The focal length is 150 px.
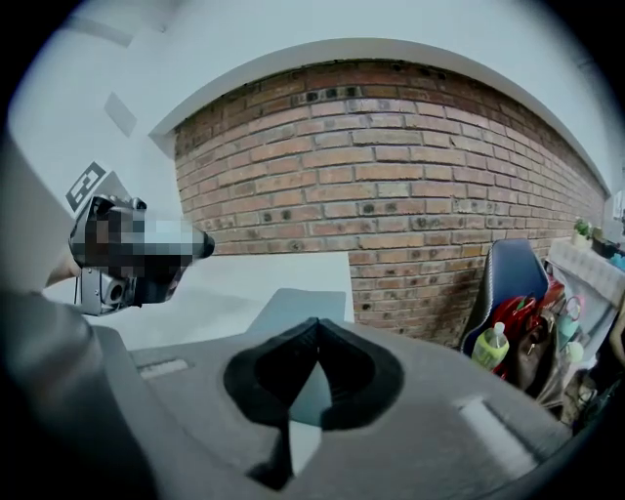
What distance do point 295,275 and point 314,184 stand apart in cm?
31.1

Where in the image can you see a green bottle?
(490, 347)

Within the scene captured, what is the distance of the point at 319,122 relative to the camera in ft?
1.36

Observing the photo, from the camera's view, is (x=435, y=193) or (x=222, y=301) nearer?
(x=222, y=301)

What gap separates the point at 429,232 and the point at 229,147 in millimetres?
838

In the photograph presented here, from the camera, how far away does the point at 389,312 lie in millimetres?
600

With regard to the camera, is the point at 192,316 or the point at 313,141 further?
the point at 313,141

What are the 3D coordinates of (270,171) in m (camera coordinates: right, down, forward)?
(-0.163, -0.277, 0.494)

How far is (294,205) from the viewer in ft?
1.71

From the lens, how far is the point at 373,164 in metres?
0.43

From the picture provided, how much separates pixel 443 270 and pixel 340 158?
598 millimetres

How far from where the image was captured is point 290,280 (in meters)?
0.39

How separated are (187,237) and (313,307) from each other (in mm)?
239

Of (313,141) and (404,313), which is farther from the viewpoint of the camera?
(404,313)

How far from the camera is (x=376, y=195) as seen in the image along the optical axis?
464mm

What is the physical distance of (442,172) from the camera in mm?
391

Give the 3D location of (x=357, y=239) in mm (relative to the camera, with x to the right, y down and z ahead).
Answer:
(155, -27, 521)

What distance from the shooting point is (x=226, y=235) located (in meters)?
0.61
